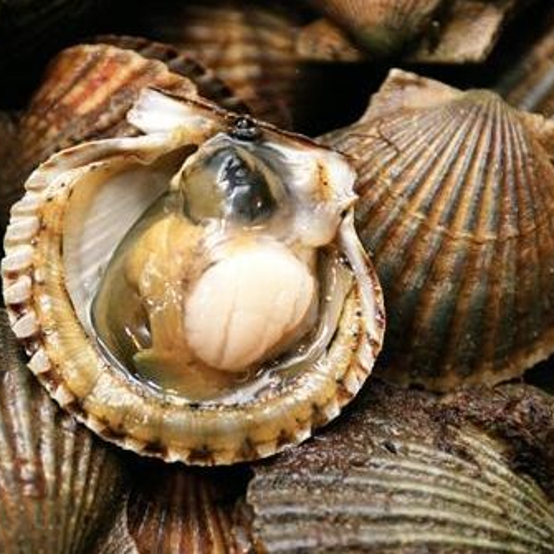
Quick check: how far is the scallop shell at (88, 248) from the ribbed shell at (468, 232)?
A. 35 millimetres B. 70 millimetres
B
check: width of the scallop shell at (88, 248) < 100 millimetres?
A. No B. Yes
B
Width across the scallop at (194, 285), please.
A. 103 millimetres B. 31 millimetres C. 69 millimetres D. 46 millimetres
C
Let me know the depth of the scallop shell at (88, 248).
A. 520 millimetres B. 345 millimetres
B
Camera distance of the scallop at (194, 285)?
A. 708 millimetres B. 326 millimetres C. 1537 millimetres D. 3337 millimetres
B
